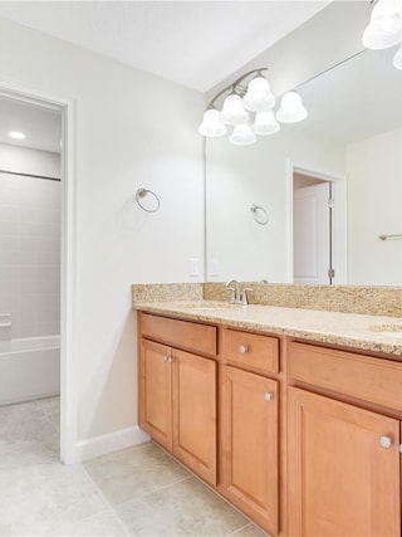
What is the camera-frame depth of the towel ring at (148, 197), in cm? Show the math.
Edges: (134, 200), (160, 200)
Physical span across the view ≈ 15.8 cm
Span in the image = 160 − 134 = 26 px
Focal length ≈ 360 px
Depth = focal length × physical span / span in the image = 360 × 15.8 / 26 = 218.8 cm
